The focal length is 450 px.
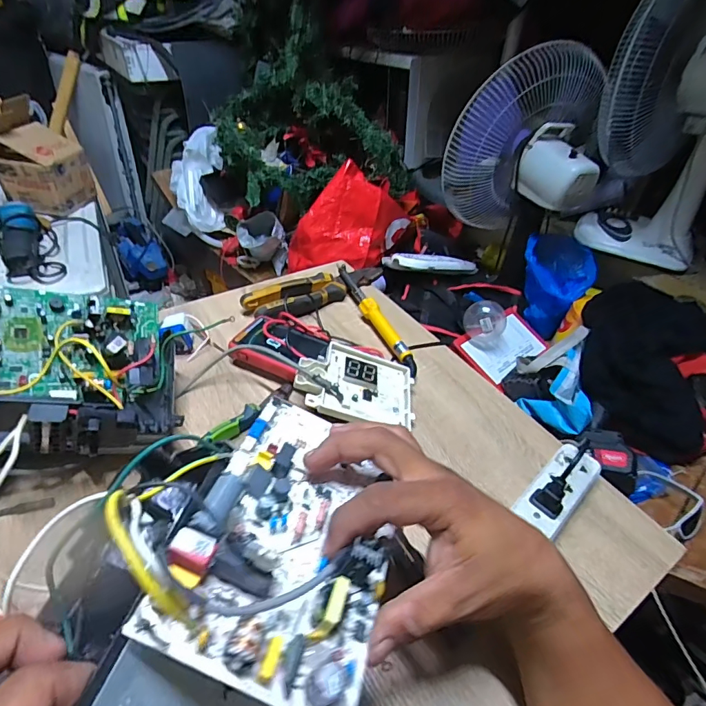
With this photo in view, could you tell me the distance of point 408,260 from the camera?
3.791 ft

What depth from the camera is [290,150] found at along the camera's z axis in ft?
4.08

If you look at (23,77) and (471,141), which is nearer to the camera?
(471,141)

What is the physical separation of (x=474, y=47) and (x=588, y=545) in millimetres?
1160

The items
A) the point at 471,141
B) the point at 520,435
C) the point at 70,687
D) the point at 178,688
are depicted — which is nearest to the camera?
the point at 70,687

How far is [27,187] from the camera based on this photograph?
1.11 metres

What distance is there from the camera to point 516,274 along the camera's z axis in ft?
3.79

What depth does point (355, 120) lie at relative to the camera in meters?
1.13

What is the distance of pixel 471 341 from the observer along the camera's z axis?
1.03 meters

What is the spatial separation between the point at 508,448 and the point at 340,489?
0.877 feet

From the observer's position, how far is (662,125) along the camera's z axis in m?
0.89

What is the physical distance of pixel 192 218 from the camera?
1353 millimetres

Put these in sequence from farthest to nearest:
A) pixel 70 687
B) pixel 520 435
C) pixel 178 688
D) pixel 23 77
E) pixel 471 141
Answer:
pixel 23 77 > pixel 471 141 > pixel 520 435 > pixel 178 688 > pixel 70 687

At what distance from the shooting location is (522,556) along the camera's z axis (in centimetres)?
27.6

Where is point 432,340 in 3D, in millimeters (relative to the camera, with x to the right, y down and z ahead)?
(113, -17, 637)

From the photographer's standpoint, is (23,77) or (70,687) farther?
(23,77)

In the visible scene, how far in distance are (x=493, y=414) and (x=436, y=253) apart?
0.90 m

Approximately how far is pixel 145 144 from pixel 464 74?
1.16m

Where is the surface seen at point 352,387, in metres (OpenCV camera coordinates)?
(0.000, 0.038, 0.500)

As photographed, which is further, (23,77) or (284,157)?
(23,77)

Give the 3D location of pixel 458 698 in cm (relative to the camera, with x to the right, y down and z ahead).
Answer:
(7.7, 25.3, 32.7)

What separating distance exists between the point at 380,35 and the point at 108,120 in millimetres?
1103

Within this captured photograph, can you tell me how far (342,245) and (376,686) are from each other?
986 millimetres
